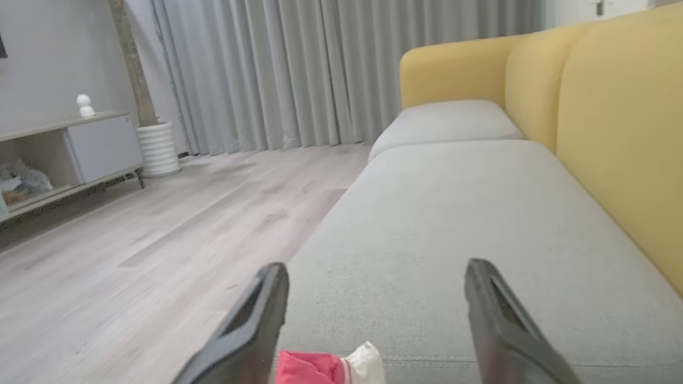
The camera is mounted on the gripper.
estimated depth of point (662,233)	586mm
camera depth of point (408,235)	678mm
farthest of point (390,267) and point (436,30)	point (436,30)
